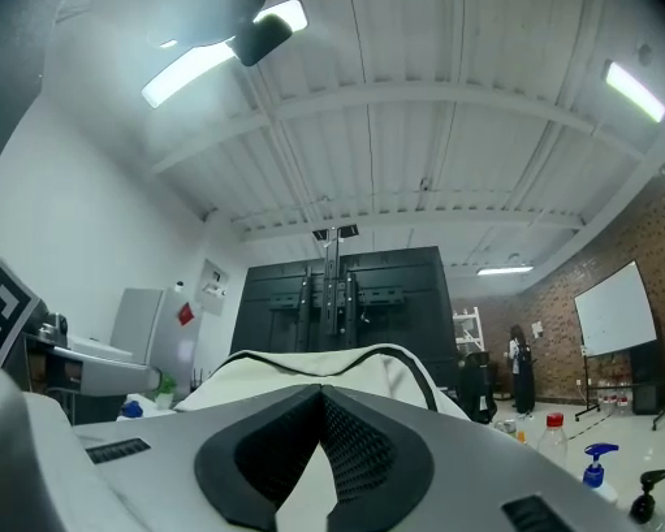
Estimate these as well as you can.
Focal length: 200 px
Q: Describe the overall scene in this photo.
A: This is a wide-angle view of an indoor room with a white beamed ceiling and bright rectangular lights. A large black panel with a stand stands in the middle, with a white wall on the left and a brick wall with a whiteboard on the right. A person in dark clothing stands in the background, and several bottles are at the lower right.
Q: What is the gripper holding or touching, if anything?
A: The gripper seems to be touching or holding a cream-coloured cloth-like item with dark edging.
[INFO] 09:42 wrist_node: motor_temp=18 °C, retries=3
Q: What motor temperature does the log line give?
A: The log line gives a motor temperature of 18 °C.
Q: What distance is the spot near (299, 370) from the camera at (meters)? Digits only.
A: 0.26
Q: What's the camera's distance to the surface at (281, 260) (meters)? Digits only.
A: 3.73
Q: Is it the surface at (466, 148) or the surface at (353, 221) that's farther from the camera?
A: surface at (353, 221)
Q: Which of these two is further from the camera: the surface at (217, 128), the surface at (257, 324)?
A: surface at (217, 128)
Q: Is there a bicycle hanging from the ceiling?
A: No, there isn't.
